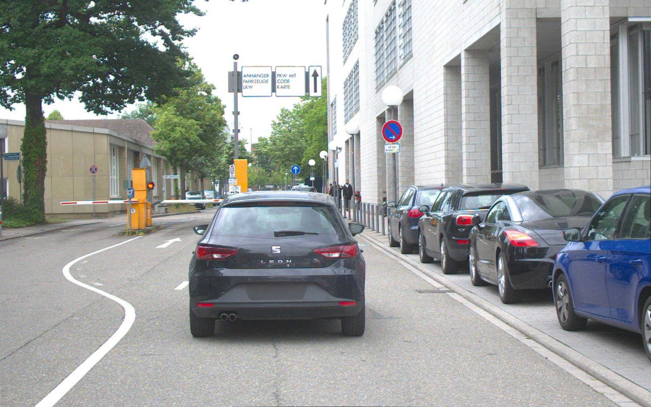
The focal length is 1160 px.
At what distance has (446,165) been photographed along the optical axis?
1401 inches

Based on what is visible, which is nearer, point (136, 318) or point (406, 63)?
point (136, 318)

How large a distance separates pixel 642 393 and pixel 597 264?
2423 mm

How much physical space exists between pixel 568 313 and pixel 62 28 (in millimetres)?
39574

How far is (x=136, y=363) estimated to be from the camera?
9983 millimetres

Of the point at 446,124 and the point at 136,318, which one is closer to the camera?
the point at 136,318

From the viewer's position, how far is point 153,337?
11565 mm

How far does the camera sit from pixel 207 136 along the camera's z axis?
77.3m

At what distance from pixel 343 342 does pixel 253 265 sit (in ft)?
4.29

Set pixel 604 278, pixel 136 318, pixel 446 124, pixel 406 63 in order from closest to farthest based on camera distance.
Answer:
pixel 604 278
pixel 136 318
pixel 446 124
pixel 406 63

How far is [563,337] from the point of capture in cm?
1135

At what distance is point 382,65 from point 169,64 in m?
13.1

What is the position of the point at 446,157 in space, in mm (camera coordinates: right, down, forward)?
(3763, -1261, 35400)

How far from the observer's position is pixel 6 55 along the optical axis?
42.9 m

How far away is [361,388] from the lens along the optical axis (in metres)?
8.73

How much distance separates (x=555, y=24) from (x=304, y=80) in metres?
15.4

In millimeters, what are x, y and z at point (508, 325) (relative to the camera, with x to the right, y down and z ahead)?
(2029, 1373, 12728)

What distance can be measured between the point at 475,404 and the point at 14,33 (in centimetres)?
3987

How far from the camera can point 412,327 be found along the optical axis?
1252cm

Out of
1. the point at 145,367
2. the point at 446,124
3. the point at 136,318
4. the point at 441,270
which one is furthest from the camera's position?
the point at 446,124

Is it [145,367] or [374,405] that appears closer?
[374,405]

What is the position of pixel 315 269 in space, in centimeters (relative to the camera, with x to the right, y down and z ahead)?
(-7, 63, 1059)

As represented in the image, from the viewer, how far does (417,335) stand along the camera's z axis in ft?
39.2
